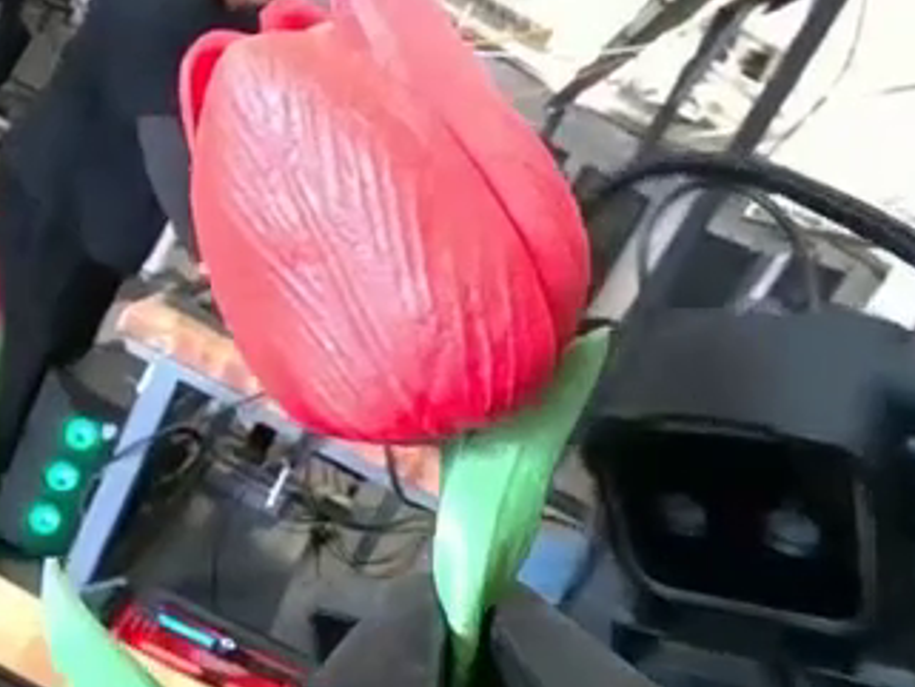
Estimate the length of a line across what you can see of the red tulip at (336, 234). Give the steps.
Real size: about 3.8 cm
Edge pixels: (218, 303), (529, 124)
Apparent size = sqrt((529 - 218)^2 + (303 - 124)^2) = 359 px
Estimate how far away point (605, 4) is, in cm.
413.4
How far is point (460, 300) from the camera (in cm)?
8.8
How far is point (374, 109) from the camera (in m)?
0.09
